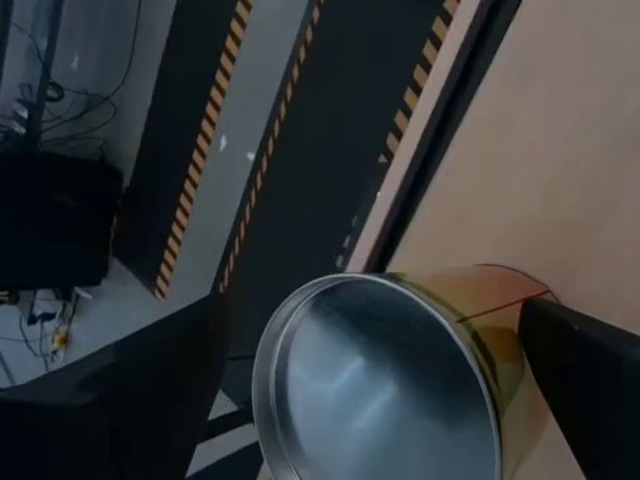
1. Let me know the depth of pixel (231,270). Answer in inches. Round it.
64 inches
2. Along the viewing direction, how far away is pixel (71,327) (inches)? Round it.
94 inches
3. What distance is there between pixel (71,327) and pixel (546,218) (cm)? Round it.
269 centimeters
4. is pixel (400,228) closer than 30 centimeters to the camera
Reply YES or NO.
YES
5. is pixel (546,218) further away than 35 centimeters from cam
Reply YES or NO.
NO
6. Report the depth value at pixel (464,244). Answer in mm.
172 millimeters
